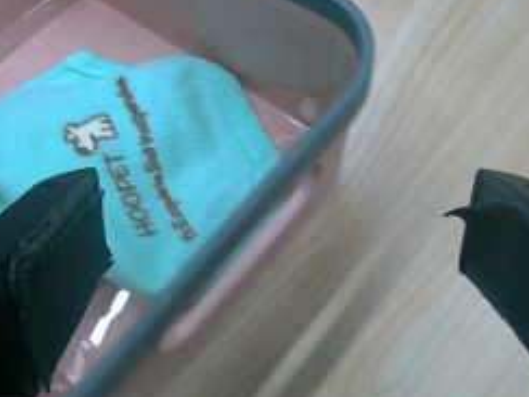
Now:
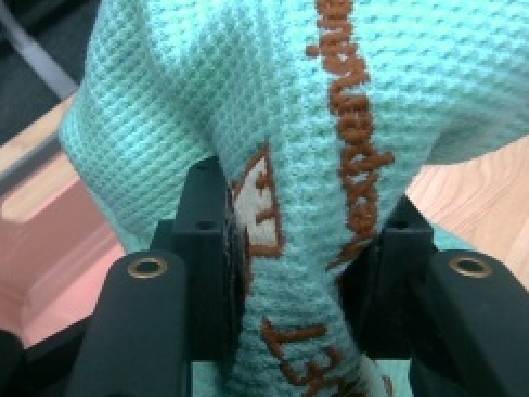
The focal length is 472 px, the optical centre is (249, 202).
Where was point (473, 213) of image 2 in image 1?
hidden
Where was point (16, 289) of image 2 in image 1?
out of view
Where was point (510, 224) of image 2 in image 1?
[393, 17]
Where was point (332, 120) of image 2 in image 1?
out of view
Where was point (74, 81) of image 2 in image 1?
out of view
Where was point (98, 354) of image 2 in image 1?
on the gripper
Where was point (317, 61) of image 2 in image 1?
out of view
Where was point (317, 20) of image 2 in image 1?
out of view
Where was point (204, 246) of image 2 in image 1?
on the gripper
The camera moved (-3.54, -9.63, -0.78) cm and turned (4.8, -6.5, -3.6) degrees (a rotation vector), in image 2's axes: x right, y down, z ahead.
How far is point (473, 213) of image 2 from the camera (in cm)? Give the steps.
Same point in image 1: hidden, so can't triangulate
Estimated depth ≈ 29.9 cm
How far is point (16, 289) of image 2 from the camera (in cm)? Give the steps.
Same point in image 1: out of view, so can't triangulate
Estimated depth ≈ 31.8 cm
